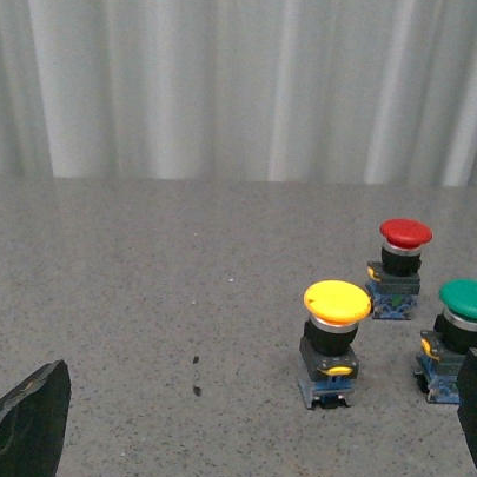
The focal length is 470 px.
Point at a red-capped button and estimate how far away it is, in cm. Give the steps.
Position in the image: (405, 233)
Edge pixels: (382, 233), (431, 233)
Size in the image = 431 - 382 = 49 px
Actual size ≈ 3.6 cm
Distance = focal length · actual size / size in the image = 470 · 3.6 / 49 = 34.5 cm
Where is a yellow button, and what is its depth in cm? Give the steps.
Position in the image: (337, 302)
Edge pixels: (304, 302), (370, 302)
Size in the image = 370 - 304 = 66 px
Actual size ≈ 3.8 cm
Distance = focal length · actual size / size in the image = 470 · 3.8 / 66 = 27.1 cm
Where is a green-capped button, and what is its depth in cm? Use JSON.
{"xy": [474, 300], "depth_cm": 27.4}
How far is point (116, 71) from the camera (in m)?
0.644
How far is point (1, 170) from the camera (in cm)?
70.9
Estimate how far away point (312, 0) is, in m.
0.576
